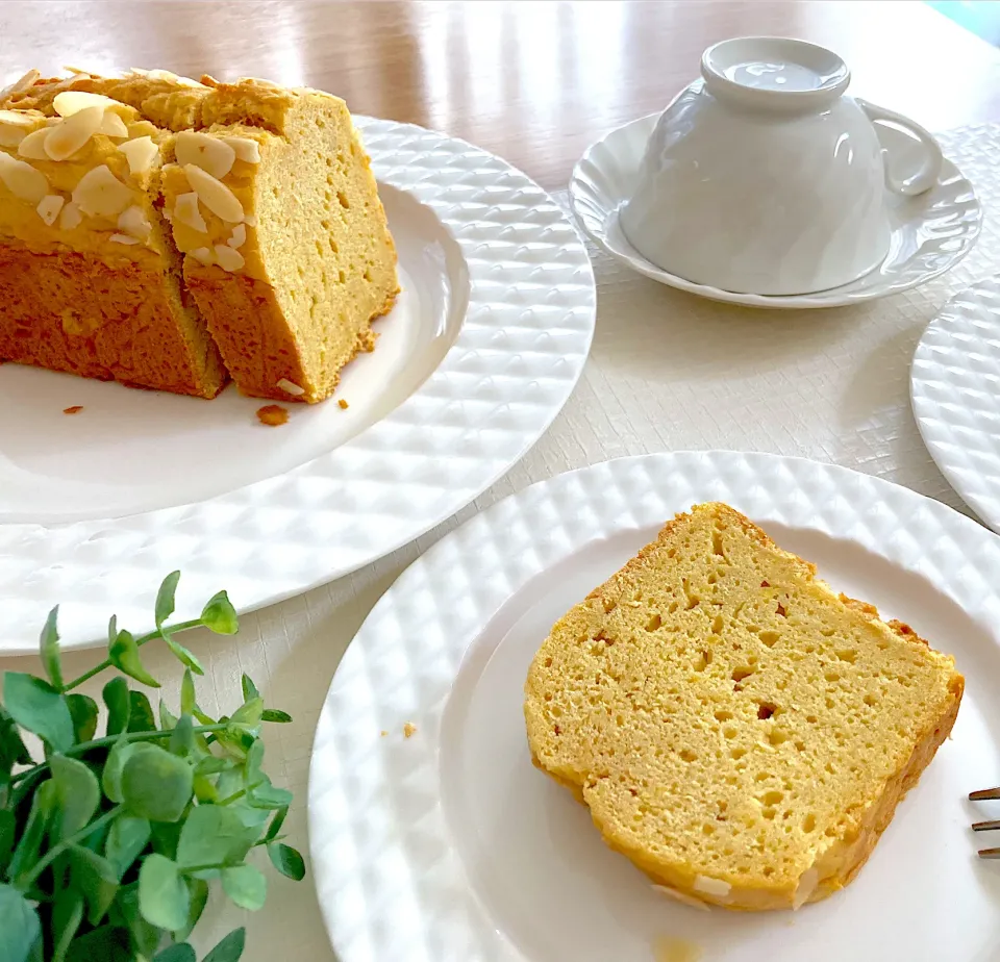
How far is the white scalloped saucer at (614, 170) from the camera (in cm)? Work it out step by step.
Opposite edges: (571, 204), (981, 222)
Physical size ≈ 14.1 cm
Apparent size = √((981 − 571)² + (222 − 204)²) = 410 px
Focal length ≈ 1660 px
Depth = focal length × physical size / apparent size = 1660 × 14.1 / 410 = 57.1 cm
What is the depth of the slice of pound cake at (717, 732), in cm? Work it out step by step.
Opposite edges: (567, 611), (888, 826)
Physical size ≈ 9.7 cm
Apparent size = √((888 − 567)² + (826 − 611)²) = 386 px
Depth = focal length × physical size / apparent size = 1660 × 9.7 / 386 = 41.7 cm
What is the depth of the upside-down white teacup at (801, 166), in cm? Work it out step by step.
Opposite edges: (839, 56), (689, 282)
Physical size ≈ 8.7 cm
Apparent size = √((839 − 689)² + (282 − 56)²) = 271 px
Depth = focal length × physical size / apparent size = 1660 × 8.7 / 271 = 53.3 cm
